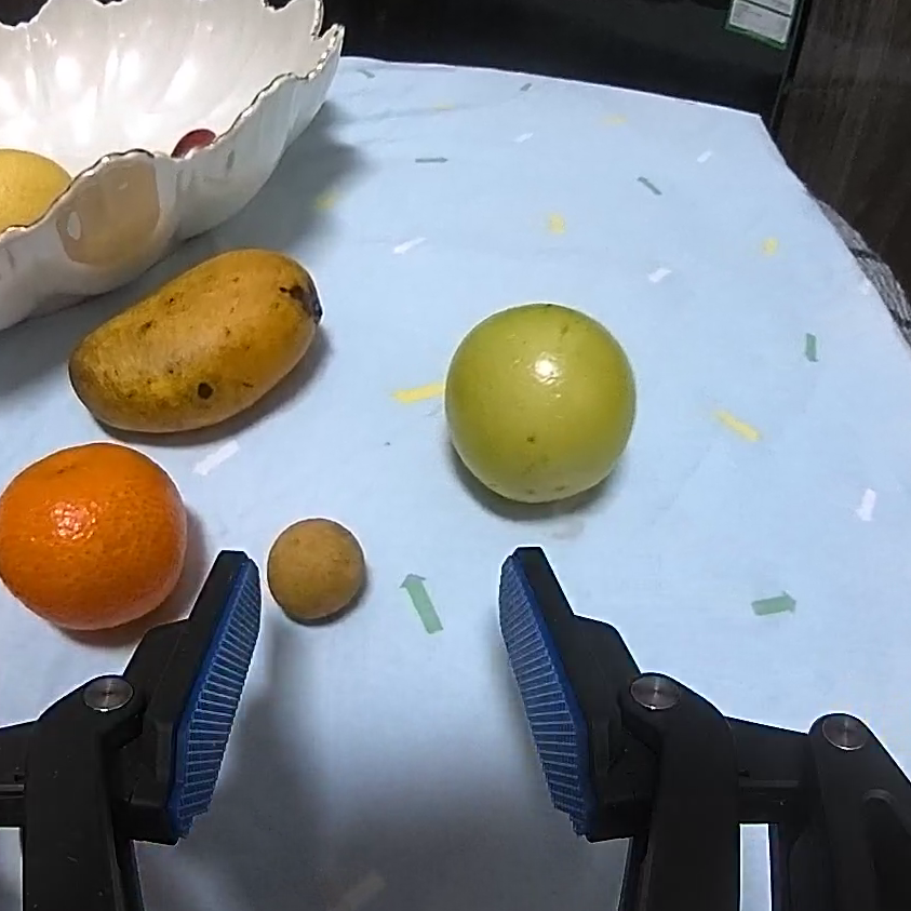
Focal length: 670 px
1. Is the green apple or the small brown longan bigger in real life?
green apple
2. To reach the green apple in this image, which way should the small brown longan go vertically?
up
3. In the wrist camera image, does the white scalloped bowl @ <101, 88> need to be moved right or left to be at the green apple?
right
